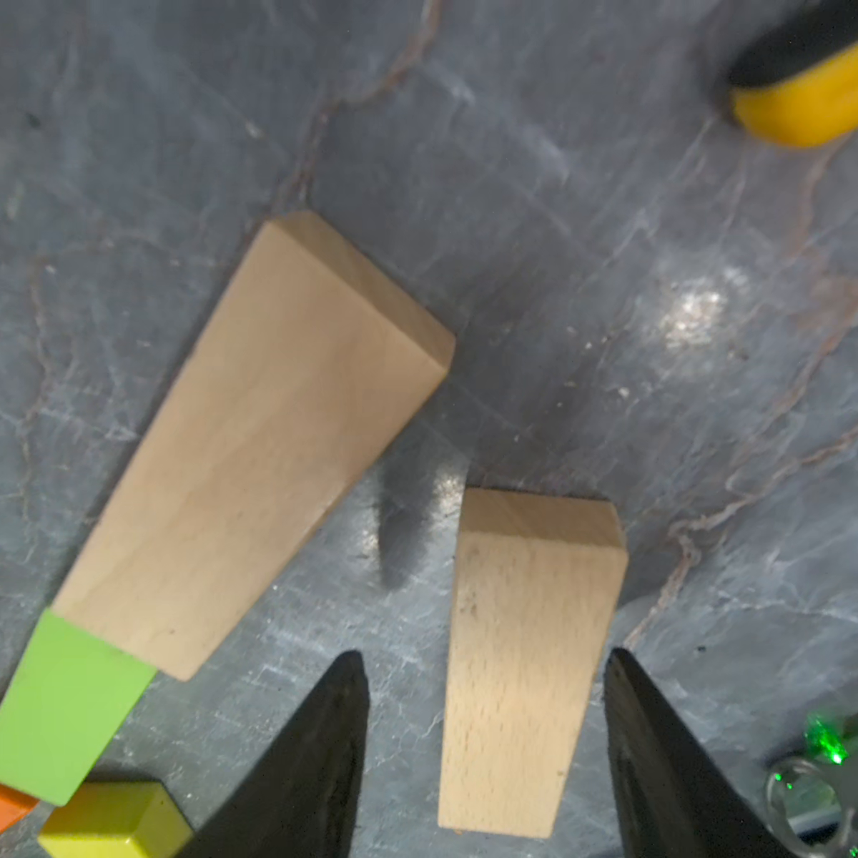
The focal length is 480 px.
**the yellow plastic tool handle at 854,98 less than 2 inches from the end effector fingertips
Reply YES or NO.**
NO.

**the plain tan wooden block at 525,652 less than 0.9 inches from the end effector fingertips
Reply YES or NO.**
YES.

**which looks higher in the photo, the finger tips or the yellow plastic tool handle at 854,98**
The yellow plastic tool handle at 854,98.

